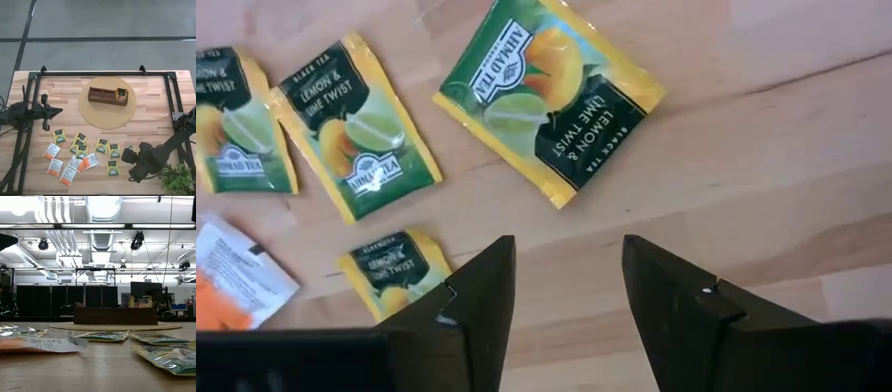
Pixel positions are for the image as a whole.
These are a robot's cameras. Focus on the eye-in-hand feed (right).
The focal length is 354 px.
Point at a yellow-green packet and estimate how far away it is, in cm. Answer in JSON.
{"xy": [549, 99], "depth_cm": 14.4}
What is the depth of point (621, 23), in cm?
13.3
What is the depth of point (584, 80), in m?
0.139
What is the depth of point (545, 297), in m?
0.181
